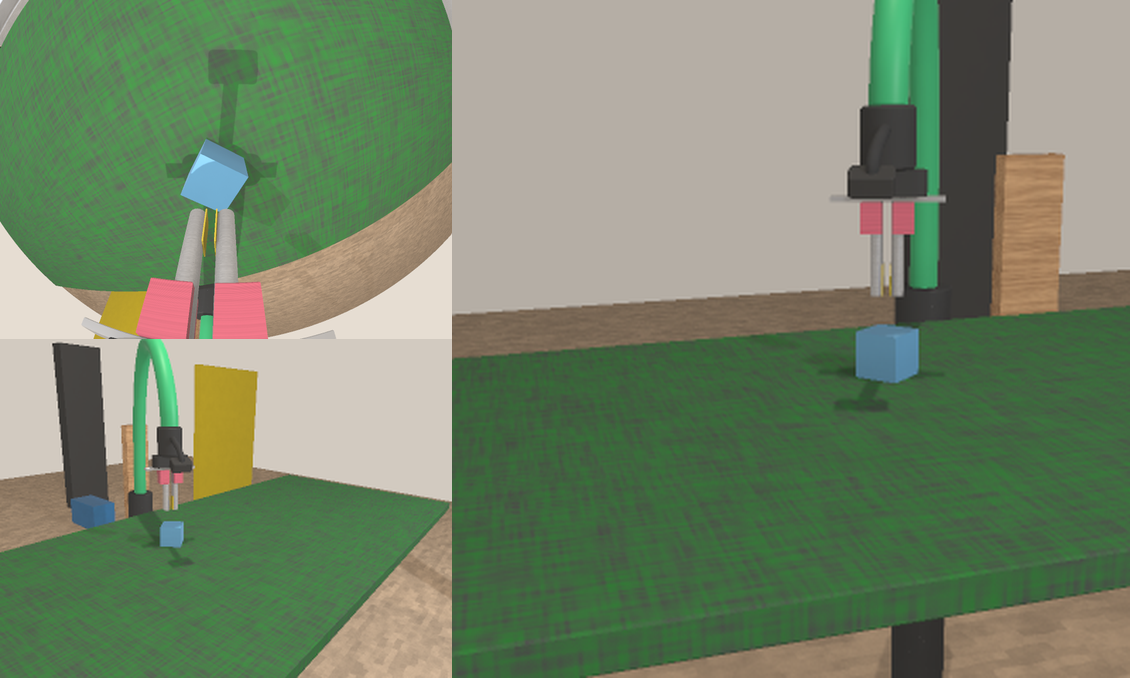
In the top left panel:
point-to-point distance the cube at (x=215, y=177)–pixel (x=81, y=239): 14.9 in.
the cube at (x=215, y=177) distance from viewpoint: 7.1 in.
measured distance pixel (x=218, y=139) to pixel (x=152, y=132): 3.2 in.
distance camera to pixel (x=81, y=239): 12.1 in.
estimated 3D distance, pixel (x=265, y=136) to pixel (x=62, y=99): 11.9 in.
